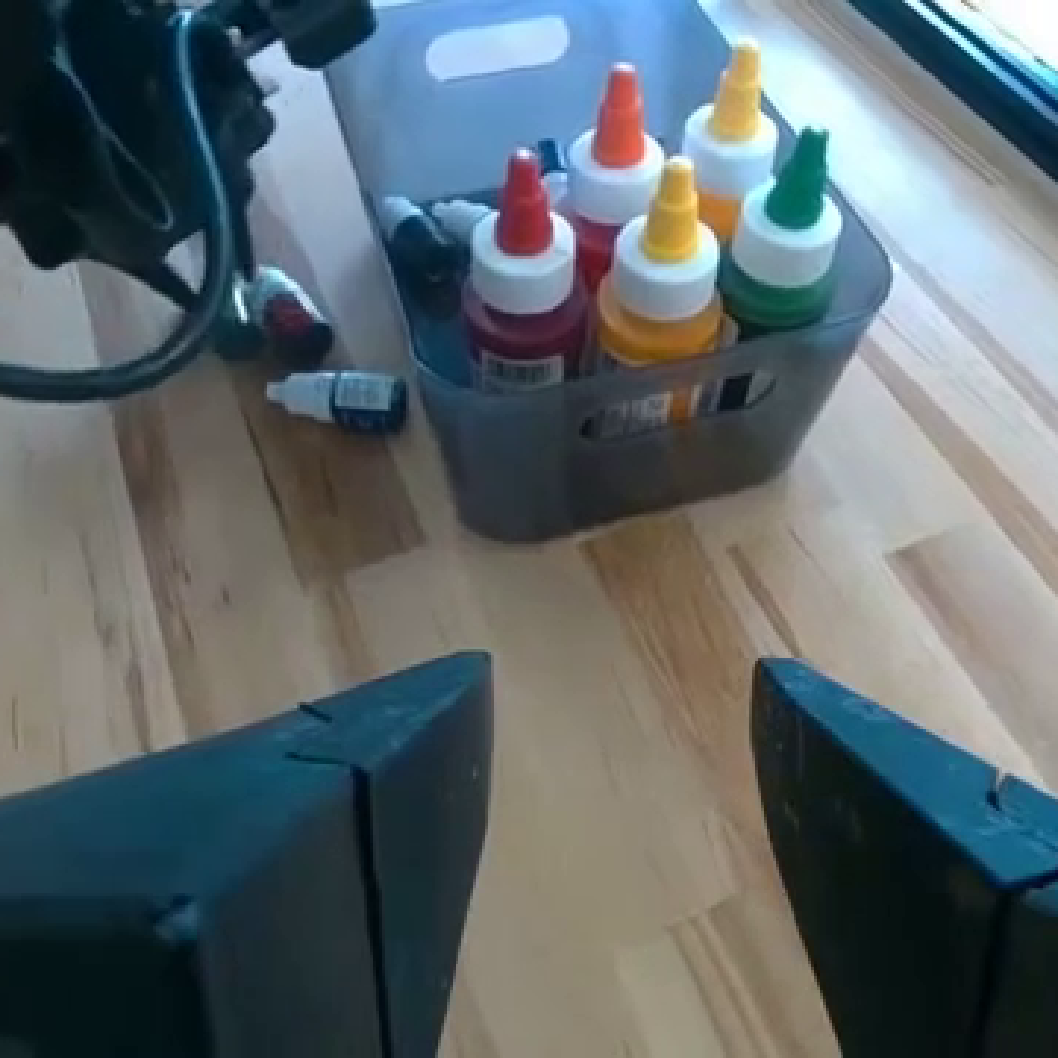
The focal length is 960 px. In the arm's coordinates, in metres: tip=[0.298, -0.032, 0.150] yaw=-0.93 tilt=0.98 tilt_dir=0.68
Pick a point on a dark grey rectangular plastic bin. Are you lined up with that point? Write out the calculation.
Dark grey rectangular plastic bin: pixel (542, 480)
Where the gripper would land if it went straight down: (615, 975)
Offset right in the image: about -0.018 m
Offset up in the image: about 0.127 m
Image right, in the arm's axes = (cos(yaw), sin(yaw)) = (cos(-0.93), sin(-0.93)) = (0.598, -0.802)
Image up, in the arm's axes = (-sin(yaw), cos(yaw)) = (0.802, 0.598)
Move = offset right * image right + offset up * image up = -0.018 * (0.598, -0.802) + 0.127 * (0.802, 0.598) = (0.091, 0.090) m
Goal = tip + move = (0.298, -0.032) + (0.091, 0.090) = (0.389, 0.058) m
Distance to move = sqrt(0.091^2 + 0.090^2) = 0.128 m
Lined up (within 0.02 m)? 0.128 >= 0.02, so no
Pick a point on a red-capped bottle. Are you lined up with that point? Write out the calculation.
Red-capped bottle: pixel (521, 304)
Where the gripper would land if it went straight down: (615, 975)
Offset right in the image: about -0.020 m
Offset up in the image: about 0.135 m
Image right, in the arm's axes = (cos(yaw), sin(yaw)) = (cos(-0.93), sin(-0.93)) = (0.598, -0.802)
Image up, in the arm's axes = (-sin(yaw), cos(yaw)) = (0.802, 0.598)
Move = offset right * image right + offset up * image up = -0.020 * (0.598, -0.802) + 0.135 * (0.802, 0.598) = (0.096, 0.097) m
Goal = tip + move = (0.298, -0.032) + (0.096, 0.097) = (0.394, 0.065) m
Distance to move = sqrt(0.096^2 + 0.097^2) = 0.136 m
Lined up (within 0.02 m)? 0.136 >= 0.02, so no
